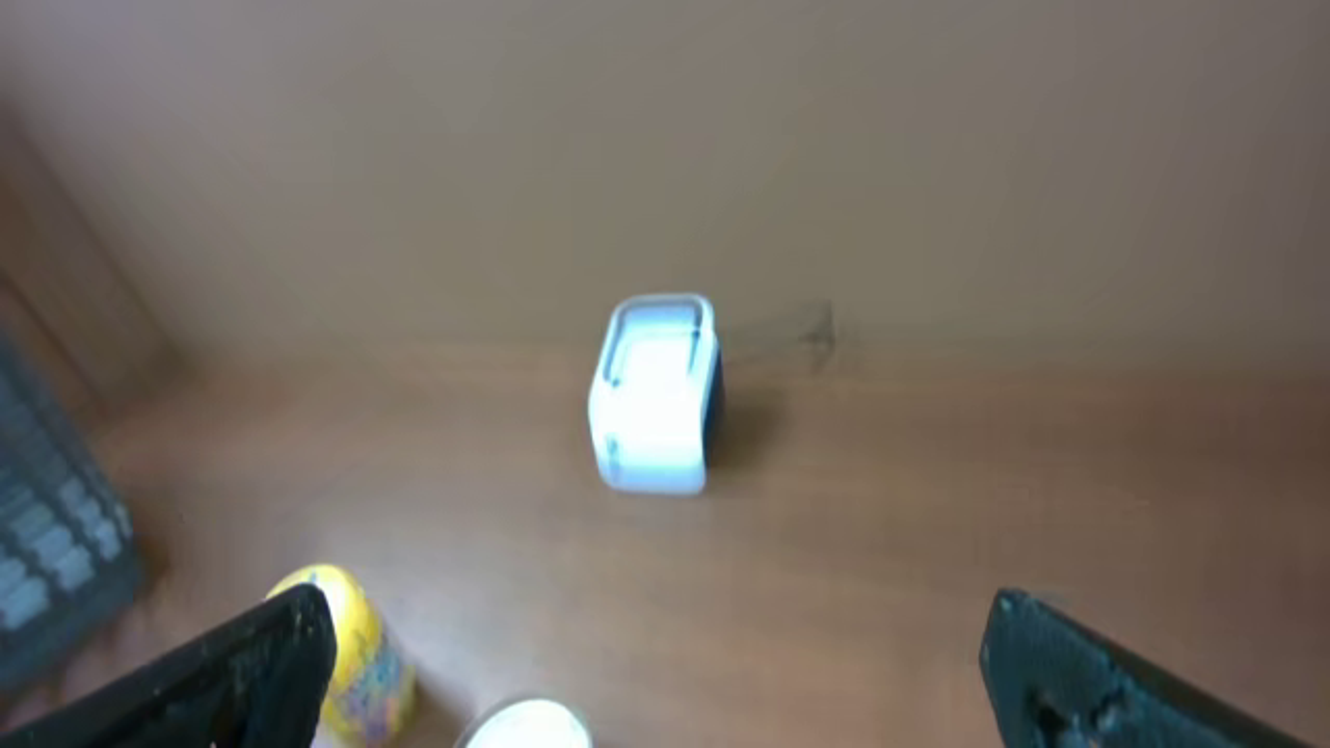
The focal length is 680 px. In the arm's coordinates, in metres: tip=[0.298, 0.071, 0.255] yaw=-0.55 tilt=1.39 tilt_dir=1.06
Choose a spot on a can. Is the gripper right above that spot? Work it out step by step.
Can: pixel (370, 686)
Going straight down, the gripper lands: below the picture
Offset right in the picture ≈ -0.206 m
Offset up in the picture ≈ 0.142 m
Picture right, in the arm's axes = (cos(yaw), sin(yaw)) = (cos(-0.55), sin(-0.55)) = (0.853, -0.523)
Picture up, in the arm's axes = (-sin(yaw), cos(yaw)) = (0.523, 0.853)
Move = offset right · picture right + offset up · picture up = -0.206 · (0.853, -0.523) + 0.142 · (0.523, 0.853) = (-0.101, 0.229) m
Goal = tip + move = (0.298, 0.071) + (-0.101, 0.229) = (0.197, 0.300) m
Length of the move = √((-0.101)² + 0.229²) = 0.250 m
Lined up (within 0.02 m)? 0.250 ≥ 0.02, so no
